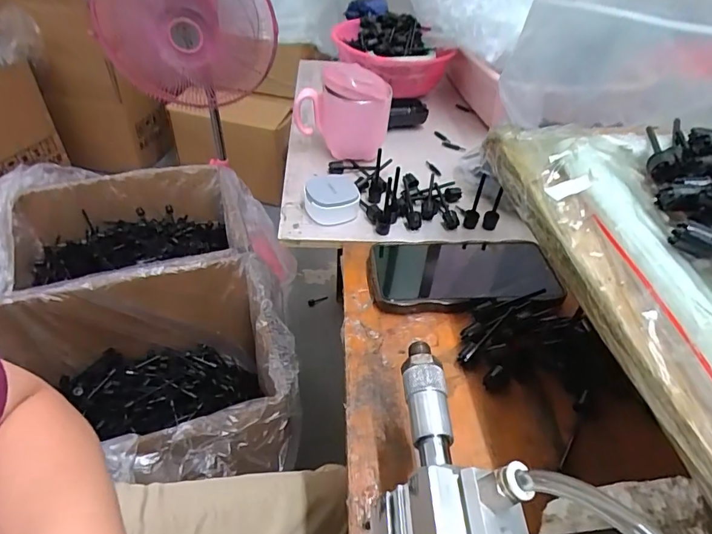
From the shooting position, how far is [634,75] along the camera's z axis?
532mm

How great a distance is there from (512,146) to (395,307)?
15.2 cm

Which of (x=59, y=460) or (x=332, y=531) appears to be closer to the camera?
(x=59, y=460)

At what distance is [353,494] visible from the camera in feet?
0.903

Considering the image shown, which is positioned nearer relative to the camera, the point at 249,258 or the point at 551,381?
the point at 551,381

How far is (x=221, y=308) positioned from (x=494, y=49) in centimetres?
58.6

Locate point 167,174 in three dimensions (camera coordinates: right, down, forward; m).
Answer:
(-0.414, -0.203, 0.993)

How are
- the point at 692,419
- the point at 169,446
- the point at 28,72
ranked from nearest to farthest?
1. the point at 692,419
2. the point at 169,446
3. the point at 28,72

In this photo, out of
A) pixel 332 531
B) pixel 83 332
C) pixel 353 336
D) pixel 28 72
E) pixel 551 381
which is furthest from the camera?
pixel 28 72

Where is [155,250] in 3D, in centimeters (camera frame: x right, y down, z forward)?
(-41.6, -3.3, 94.0)

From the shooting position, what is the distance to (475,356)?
34.3 cm

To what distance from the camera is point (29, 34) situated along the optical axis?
4.573 feet

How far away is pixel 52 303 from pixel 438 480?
29.07 inches

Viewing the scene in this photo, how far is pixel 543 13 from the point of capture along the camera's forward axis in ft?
0.947

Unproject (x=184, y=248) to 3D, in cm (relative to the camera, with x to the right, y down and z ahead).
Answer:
(-36.7, -3.9, 96.7)

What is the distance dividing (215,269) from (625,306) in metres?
0.690

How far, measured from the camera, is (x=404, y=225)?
0.482m

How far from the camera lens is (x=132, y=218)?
3.384ft

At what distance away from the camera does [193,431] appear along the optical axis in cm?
56.3

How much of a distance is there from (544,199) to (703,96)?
496 mm

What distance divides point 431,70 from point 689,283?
1.680 feet

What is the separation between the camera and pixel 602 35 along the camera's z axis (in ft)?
1.451

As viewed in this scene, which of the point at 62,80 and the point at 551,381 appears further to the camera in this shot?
the point at 62,80
